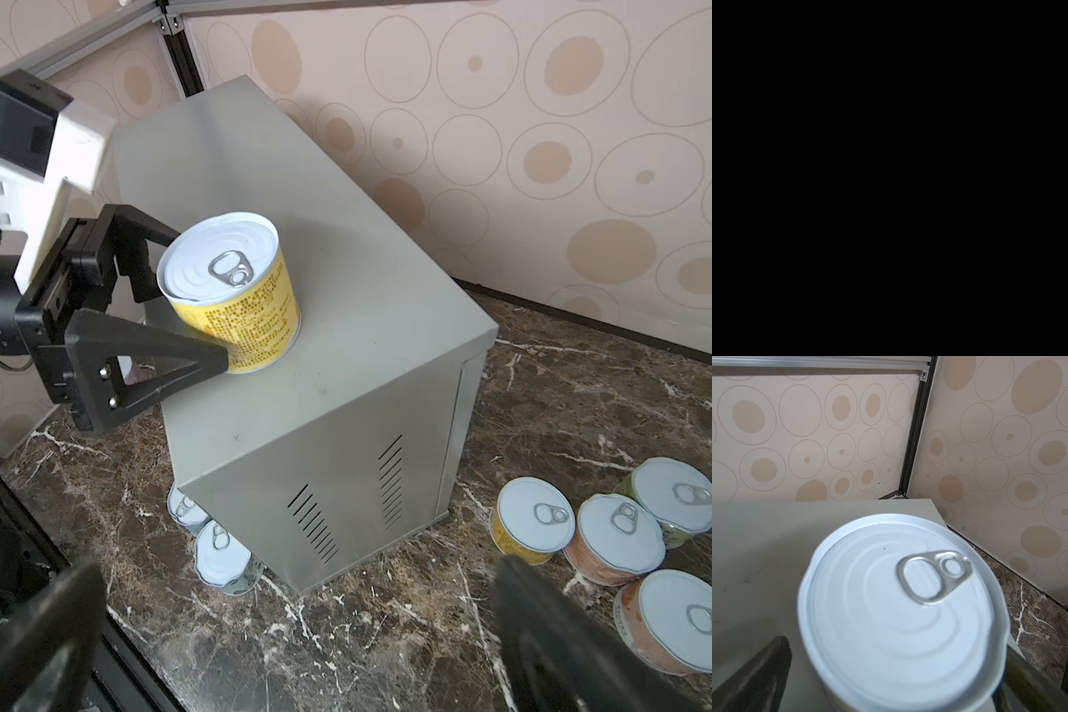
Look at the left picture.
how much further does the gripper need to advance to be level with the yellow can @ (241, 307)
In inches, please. 5.8 inches
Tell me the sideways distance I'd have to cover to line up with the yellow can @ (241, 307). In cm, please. left 2.9 centimetres
